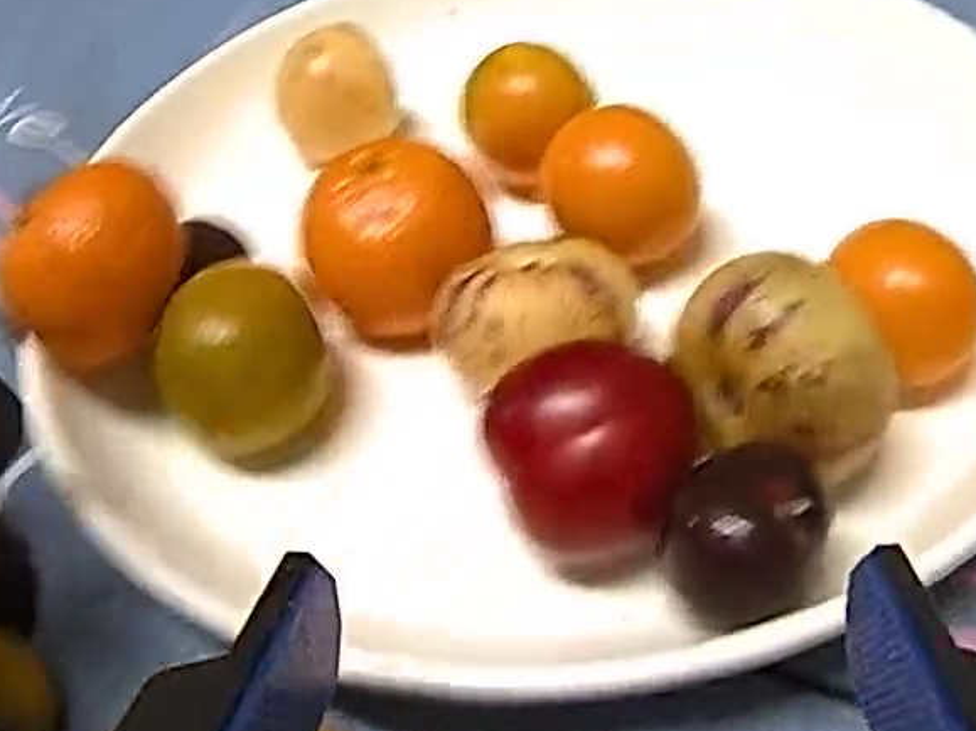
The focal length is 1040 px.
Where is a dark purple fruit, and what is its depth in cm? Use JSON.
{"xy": [747, 517], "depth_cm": 15.7}
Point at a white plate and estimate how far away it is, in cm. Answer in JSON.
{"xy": [823, 100], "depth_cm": 28.4}
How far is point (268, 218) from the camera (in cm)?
27.4
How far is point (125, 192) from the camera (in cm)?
19.4
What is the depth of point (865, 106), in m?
0.278
